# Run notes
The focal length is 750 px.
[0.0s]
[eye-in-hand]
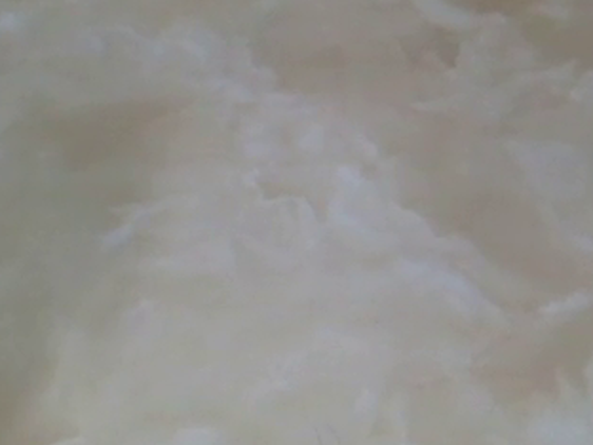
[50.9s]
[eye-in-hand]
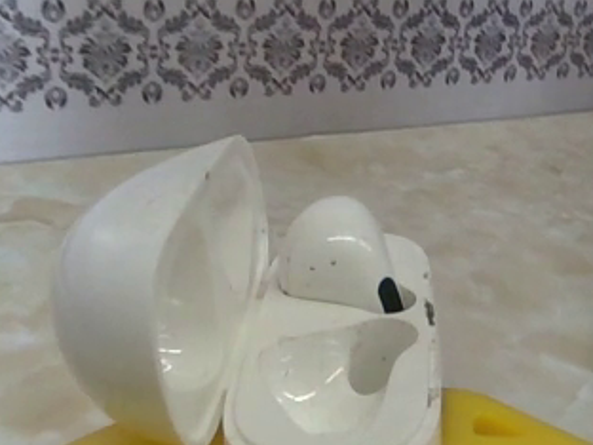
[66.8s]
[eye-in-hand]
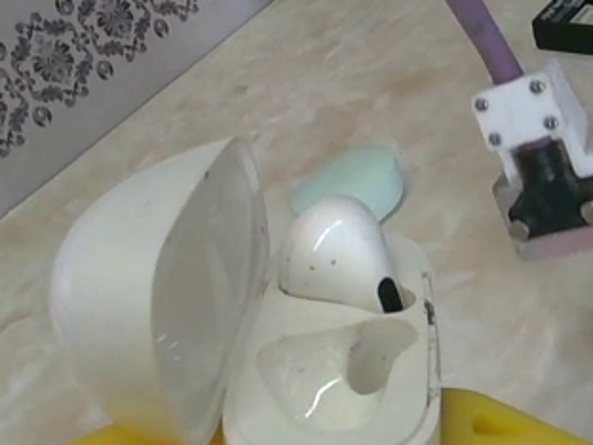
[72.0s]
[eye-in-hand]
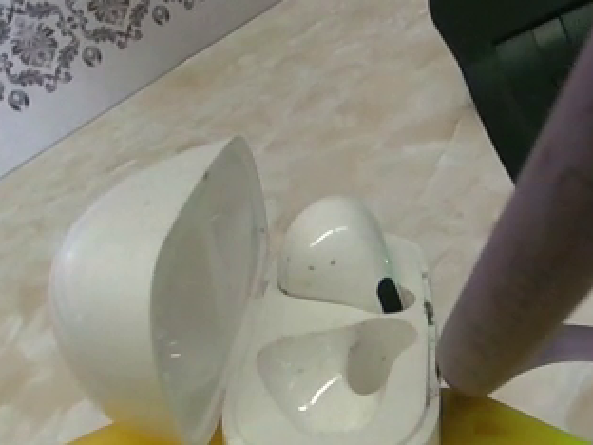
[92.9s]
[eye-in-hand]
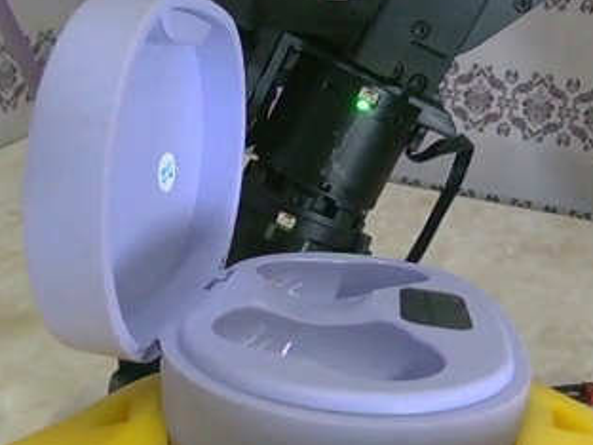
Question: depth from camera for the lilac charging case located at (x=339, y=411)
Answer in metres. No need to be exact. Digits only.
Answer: 0.07

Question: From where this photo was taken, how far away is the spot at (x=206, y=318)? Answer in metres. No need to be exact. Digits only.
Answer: 0.08

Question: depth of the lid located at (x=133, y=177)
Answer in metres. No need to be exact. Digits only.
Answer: 0.09

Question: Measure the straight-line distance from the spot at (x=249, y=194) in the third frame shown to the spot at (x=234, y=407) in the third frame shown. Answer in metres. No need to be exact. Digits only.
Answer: 0.03

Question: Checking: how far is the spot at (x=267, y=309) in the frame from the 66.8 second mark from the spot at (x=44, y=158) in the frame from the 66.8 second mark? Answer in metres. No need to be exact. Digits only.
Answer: 0.51

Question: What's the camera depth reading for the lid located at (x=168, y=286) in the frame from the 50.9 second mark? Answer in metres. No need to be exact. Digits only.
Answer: 0.07

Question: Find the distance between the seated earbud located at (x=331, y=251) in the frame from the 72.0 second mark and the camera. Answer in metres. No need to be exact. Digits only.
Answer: 0.09

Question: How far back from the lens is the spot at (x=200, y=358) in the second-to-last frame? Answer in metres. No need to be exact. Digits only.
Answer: 0.07

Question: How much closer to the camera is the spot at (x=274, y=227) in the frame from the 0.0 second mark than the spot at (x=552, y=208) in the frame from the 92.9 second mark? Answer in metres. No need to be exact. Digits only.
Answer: 0.55

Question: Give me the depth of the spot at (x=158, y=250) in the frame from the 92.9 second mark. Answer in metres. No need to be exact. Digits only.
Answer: 0.10

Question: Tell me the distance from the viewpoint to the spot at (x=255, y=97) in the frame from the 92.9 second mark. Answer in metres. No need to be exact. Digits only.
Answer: 0.28

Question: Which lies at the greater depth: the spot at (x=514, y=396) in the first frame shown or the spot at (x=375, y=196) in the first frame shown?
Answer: spot at (x=375, y=196) in the first frame shown

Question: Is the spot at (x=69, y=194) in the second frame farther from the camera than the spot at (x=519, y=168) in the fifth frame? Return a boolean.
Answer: false

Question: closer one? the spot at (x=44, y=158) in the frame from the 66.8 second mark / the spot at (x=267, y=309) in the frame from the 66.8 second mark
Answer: spot at (x=267, y=309) in the frame from the 66.8 second mark

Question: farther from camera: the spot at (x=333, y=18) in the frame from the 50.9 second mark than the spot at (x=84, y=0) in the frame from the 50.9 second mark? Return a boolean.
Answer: true

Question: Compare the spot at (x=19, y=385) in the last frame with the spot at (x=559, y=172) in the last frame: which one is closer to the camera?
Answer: spot at (x=19, y=385) in the last frame

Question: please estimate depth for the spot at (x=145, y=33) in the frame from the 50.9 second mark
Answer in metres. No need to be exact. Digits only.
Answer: 0.46

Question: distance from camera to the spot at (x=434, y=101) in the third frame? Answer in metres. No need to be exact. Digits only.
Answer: 0.44

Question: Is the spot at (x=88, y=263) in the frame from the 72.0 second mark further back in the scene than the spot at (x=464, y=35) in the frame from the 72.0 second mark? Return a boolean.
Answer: false

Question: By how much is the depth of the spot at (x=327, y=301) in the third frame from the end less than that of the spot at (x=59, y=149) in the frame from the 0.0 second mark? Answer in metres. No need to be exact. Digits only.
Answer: 0.14

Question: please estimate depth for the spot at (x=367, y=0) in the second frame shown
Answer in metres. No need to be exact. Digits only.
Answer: 0.52

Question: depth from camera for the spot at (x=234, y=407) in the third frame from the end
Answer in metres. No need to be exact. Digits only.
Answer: 0.07

